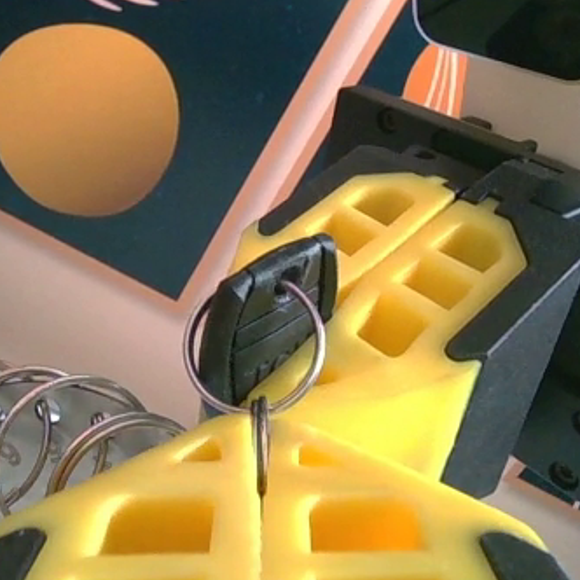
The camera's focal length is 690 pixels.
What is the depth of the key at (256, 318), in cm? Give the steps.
Physical size ≈ 3.0 cm
Edges: (193, 380), (334, 244)
Apparent size = √((334 − 193)² + (380 − 244)²) = 196 px
Depth = focal length × physical size / apparent size = 690 × 3.0 / 196 = 10.6 cm
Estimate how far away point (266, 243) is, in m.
0.13
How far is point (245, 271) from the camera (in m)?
0.10
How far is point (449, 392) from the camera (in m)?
0.10
